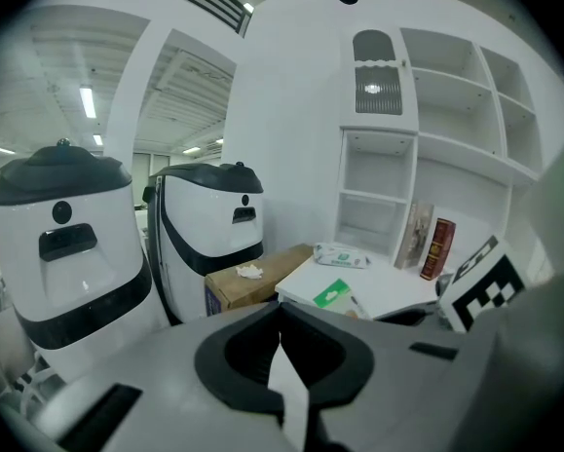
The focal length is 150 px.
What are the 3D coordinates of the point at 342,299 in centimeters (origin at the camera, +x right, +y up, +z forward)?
(8.3, -10.1, 18.1)

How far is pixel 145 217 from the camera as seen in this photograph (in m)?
2.978

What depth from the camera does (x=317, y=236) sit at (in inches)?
35.55

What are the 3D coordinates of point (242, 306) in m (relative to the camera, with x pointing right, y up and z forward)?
(-0.116, -0.235, 0.389)

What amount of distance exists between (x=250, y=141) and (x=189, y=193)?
0.813 m

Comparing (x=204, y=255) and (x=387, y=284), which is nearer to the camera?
(x=387, y=284)

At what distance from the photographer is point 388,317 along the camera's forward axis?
0.512 ft

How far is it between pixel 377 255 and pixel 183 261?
85.7 cm

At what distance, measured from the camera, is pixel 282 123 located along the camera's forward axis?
3.017 feet

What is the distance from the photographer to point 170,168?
1.917 feet

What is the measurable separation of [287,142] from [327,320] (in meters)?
1.052

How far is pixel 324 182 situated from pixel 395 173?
1.268ft

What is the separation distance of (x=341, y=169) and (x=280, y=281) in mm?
496

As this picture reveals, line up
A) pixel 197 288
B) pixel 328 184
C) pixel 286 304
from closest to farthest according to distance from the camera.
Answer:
1. pixel 286 304
2. pixel 197 288
3. pixel 328 184

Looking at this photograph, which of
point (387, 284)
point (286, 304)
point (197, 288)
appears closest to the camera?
point (286, 304)

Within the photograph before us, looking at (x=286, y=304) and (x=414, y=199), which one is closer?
(x=286, y=304)

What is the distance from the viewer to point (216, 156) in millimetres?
4595

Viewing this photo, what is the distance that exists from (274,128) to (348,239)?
915 millimetres

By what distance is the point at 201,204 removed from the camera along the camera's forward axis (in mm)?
540

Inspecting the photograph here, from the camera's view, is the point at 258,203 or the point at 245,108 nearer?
the point at 258,203

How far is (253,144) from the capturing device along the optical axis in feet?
3.570

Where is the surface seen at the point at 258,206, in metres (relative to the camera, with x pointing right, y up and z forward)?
(-0.131, 0.113, 0.815)

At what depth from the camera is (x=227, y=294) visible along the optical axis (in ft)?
1.250
